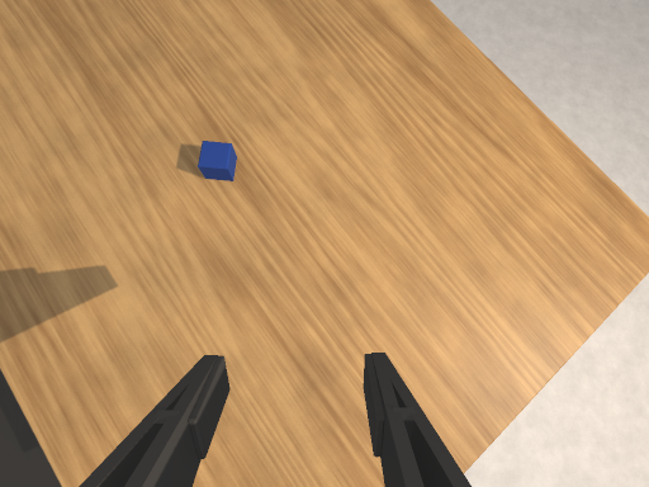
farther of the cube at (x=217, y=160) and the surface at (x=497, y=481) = the surface at (x=497, y=481)
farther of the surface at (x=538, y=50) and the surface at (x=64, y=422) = the surface at (x=538, y=50)
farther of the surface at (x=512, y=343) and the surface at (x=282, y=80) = the surface at (x=282, y=80)
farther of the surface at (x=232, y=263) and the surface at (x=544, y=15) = the surface at (x=544, y=15)
